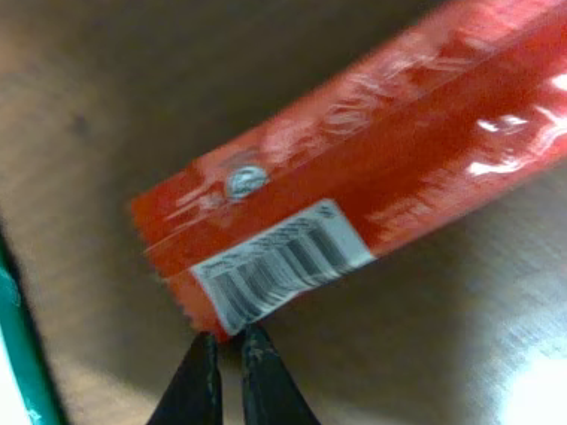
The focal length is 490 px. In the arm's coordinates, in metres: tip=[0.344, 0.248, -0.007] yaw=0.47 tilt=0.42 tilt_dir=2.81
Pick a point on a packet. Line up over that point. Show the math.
Packet: at (560, 49)
Going straight down, the gripper lands at: (228, 362)
Offset right in the image: about 0.050 m
Offset up in the image: about 0.058 m
Image right, in the arm's axes = (cos(yaw), sin(yaw)) = (cos(0.47), sin(0.47)) = (0.892, 0.453)
Image up, in the arm's axes = (-sin(yaw), cos(yaw)) = (-0.453, 0.892)
Move = offset right * image right + offset up * image up = 0.050 * (0.892, 0.453) + 0.058 * (-0.453, 0.892) = (0.018, 0.074) m
New position = tip + move = (0.344, 0.248) + (0.018, 0.074) = (0.362, 0.322) m
Length of the move = sqrt(0.018^2 + 0.074^2) = 0.076 m
Lined up to begin with (within 0.02 m)? 0.076 >= 0.02, so no
